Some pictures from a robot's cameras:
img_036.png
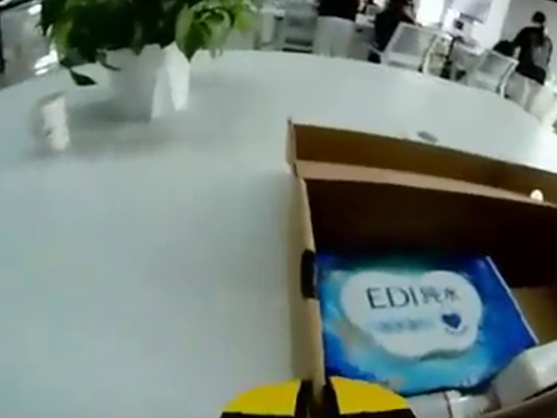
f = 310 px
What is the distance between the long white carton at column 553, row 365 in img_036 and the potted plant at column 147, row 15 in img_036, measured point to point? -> about 55.4cm
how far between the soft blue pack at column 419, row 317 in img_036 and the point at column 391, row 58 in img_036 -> about 267.9cm
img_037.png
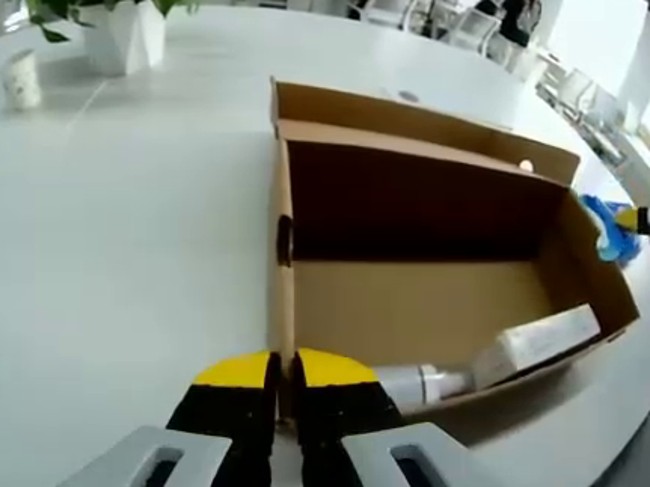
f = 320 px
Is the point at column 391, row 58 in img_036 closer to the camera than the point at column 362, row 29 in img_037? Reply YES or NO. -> NO
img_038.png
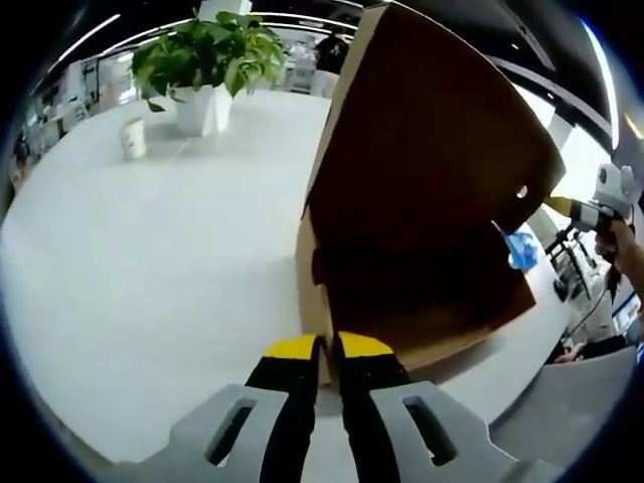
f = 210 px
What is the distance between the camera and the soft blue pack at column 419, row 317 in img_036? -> about 18.3cm
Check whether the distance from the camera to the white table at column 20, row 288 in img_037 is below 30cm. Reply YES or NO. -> YES
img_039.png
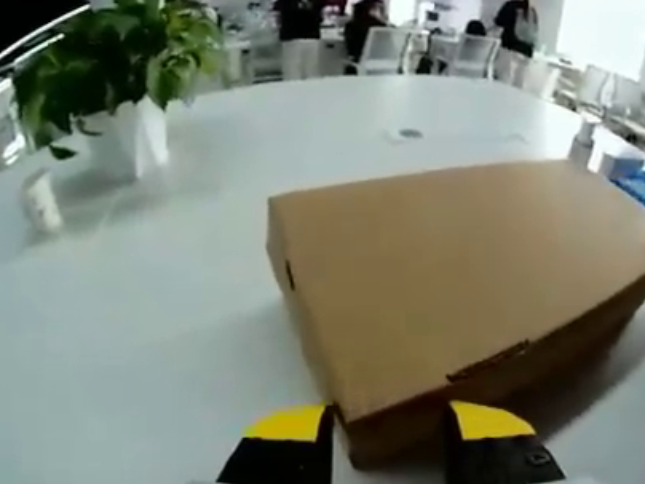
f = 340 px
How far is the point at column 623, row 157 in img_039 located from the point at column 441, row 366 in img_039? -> about 52.4cm
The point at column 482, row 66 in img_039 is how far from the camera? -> about 278.2cm
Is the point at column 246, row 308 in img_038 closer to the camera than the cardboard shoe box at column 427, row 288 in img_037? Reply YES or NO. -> YES
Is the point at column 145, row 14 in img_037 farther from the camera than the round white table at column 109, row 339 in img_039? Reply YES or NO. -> YES
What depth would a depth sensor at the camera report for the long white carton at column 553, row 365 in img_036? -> about 11.6cm
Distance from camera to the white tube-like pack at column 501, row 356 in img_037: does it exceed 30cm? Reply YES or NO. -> NO
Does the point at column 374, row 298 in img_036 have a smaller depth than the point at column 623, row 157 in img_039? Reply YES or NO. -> YES
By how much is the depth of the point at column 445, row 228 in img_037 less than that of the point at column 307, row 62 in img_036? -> 58.1cm
